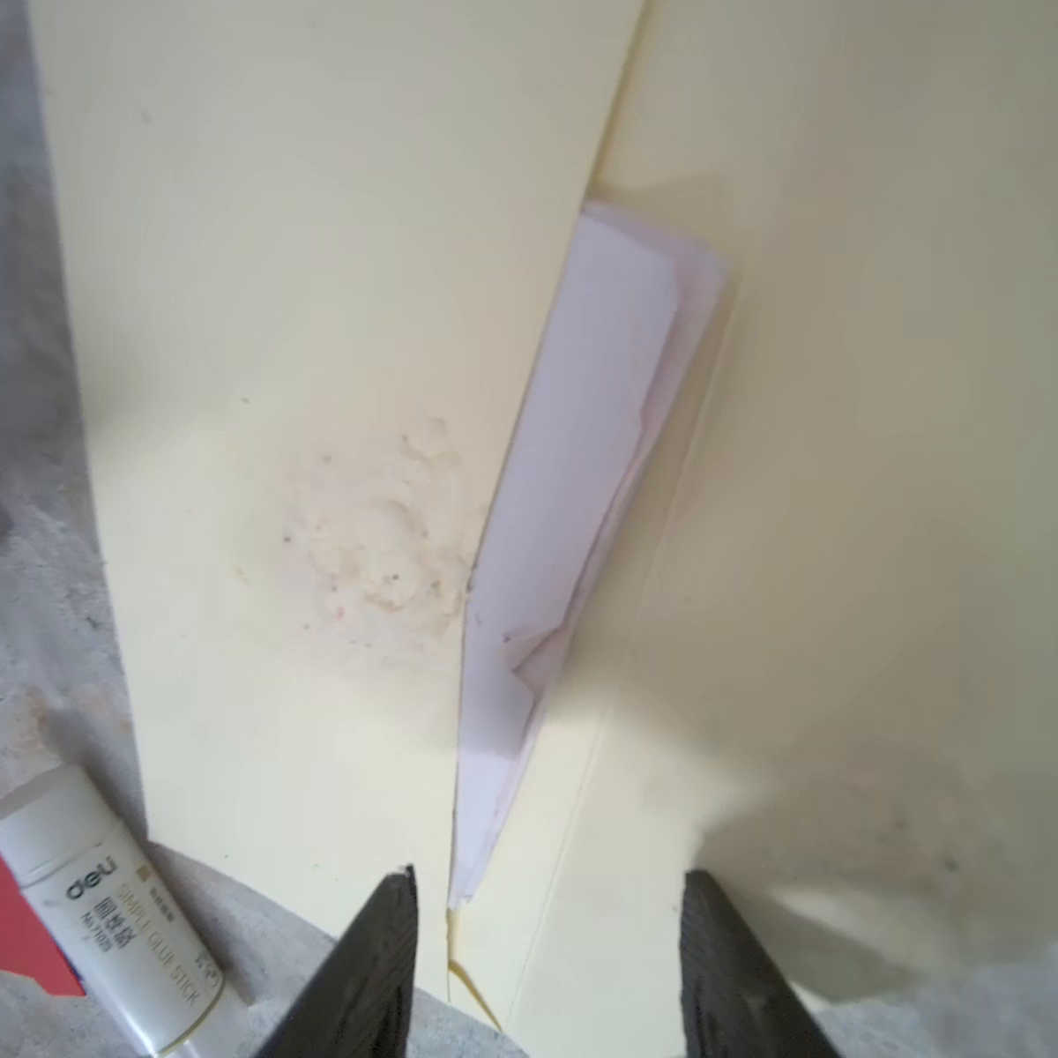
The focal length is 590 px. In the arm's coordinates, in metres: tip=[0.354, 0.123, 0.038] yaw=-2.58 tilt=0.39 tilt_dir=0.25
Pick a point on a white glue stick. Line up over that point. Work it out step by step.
White glue stick: at (91, 883)
Where the gripper would land: (572, 805)
Error right in the picture ≈ -0.131 m
Error up in the picture ≈ -0.051 m
Picture right, in the arm's axes = (cos(yaw), sin(yaw)) = (cos(-2.58), sin(-2.58)) = (-0.846, -0.533)
Picture up, in the arm's axes = (-sin(yaw), cos(yaw)) = (0.533, -0.846)
Move = error right · picture right + error up · picture up = -0.131 · (-0.846, -0.533) + (-0.051) · (0.533, -0.846) = (0.084, 0.113) m
Goal = tip + move = (0.354, 0.123) + (0.084, 0.113) = (0.438, 0.236) m
Length of the move = √(0.084² + 0.113²) = 0.141 m
Lined up to begin with (within 0.02 m)? 0.141 ≥ 0.02, so no
